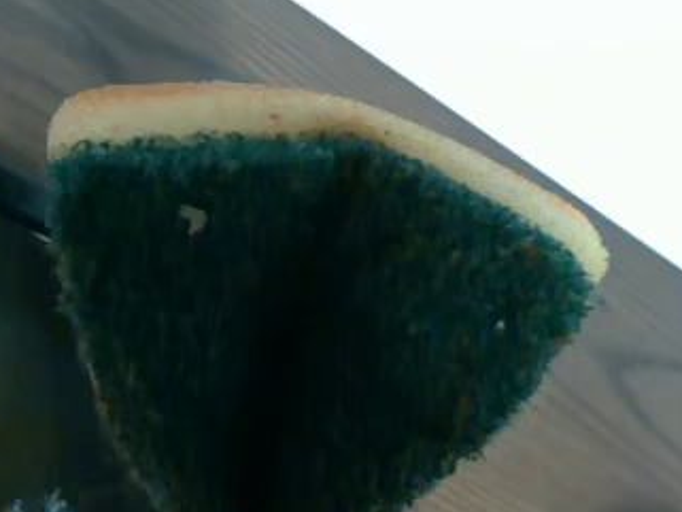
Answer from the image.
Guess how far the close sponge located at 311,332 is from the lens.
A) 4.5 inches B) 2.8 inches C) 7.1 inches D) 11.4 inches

B

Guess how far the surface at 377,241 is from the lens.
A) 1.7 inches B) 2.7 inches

B

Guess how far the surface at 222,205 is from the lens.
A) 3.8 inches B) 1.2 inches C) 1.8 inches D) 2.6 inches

D

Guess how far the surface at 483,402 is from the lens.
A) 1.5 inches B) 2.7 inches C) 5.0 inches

B

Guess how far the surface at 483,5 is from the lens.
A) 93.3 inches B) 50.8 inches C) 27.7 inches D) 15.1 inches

D

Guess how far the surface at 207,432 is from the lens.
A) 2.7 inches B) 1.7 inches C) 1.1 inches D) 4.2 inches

A

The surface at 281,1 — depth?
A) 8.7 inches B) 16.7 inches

B

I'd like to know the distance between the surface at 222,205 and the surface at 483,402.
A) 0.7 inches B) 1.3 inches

B

